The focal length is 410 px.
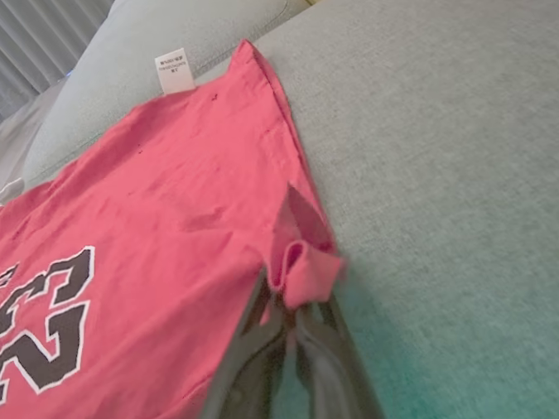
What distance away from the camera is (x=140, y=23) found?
0.850 meters

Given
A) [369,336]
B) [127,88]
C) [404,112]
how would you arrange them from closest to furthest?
[369,336]
[404,112]
[127,88]

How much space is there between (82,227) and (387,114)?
20.9 centimetres

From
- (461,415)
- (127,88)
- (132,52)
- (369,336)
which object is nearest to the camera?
(461,415)

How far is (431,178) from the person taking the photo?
170mm

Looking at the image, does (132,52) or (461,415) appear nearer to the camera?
(461,415)

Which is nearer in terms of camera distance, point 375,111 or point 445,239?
point 445,239

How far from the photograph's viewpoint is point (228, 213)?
0.675 feet

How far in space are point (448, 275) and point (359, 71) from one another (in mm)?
151

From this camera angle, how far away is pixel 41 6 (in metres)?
3.284

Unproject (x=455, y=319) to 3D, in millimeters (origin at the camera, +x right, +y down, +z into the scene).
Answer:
(59, 37, 132)

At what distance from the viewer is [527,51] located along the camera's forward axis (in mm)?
193

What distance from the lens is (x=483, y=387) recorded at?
117mm

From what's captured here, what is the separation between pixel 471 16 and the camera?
0.768 ft

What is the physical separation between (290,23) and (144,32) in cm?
48.8

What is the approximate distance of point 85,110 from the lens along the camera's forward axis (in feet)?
2.208

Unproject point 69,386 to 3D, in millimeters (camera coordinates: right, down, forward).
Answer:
(-95, 80, 180)

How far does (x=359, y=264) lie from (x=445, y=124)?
7.9 centimetres

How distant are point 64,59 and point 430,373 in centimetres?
409.6

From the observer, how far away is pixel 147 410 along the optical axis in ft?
0.467

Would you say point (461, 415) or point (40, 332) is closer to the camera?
point (461, 415)

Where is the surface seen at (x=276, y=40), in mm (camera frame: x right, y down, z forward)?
(-3, -146, 363)

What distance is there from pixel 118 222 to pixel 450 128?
196 millimetres
